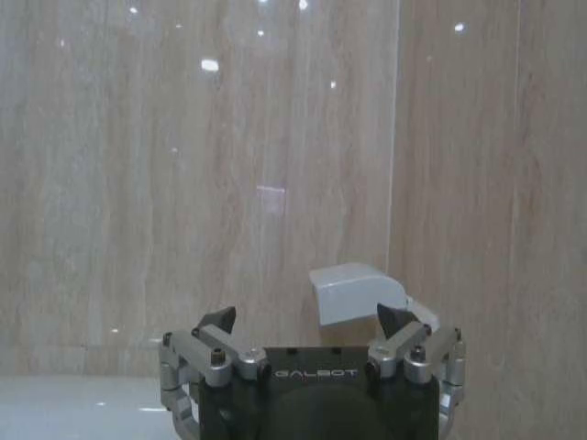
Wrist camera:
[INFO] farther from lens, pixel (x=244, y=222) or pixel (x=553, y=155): pixel (x=244, y=222)
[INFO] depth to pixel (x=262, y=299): 39.7 centimeters
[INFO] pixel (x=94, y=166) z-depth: 40.0 centimeters
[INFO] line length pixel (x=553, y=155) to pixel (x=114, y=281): 47.9 centimeters
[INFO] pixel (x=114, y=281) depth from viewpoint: 39.1 centimeters
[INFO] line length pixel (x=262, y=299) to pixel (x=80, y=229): 25.4 centimeters
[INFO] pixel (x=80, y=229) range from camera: 39.1 centimeters
